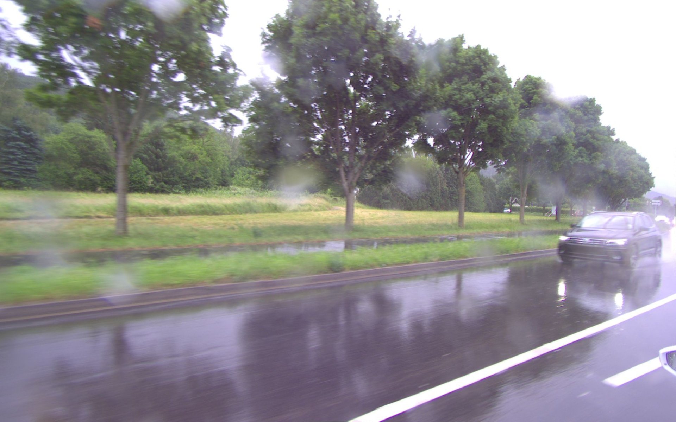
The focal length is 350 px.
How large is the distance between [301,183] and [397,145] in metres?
52.7

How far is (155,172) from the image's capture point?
55691mm

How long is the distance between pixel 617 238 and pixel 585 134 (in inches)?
979

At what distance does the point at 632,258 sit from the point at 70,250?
51.1 feet

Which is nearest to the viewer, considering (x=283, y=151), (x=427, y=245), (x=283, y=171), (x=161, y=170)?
(x=427, y=245)

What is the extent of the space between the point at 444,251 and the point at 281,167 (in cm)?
867

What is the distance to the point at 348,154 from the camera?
54.2 ft

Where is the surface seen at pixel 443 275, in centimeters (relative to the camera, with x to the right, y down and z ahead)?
(302, 176, 1020)

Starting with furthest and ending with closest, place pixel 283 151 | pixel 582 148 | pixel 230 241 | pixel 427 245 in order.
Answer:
pixel 582 148, pixel 283 151, pixel 427 245, pixel 230 241

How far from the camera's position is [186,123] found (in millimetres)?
12402

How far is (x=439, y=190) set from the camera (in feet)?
259

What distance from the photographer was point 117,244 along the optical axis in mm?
9332

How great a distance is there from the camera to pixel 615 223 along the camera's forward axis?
413 inches

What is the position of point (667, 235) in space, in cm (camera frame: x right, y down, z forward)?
(1281, 81, 1359)

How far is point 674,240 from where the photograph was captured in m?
14.1

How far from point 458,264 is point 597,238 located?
441 centimetres

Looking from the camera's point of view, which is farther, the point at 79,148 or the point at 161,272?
the point at 79,148

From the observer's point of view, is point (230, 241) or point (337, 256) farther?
point (230, 241)

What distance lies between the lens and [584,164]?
3176cm

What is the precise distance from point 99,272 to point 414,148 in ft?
70.9

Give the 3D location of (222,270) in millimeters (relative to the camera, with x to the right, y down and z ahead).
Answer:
(-2209, 1032, 6493)

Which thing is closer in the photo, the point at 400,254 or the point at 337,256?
the point at 337,256

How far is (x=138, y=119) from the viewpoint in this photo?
11283 mm
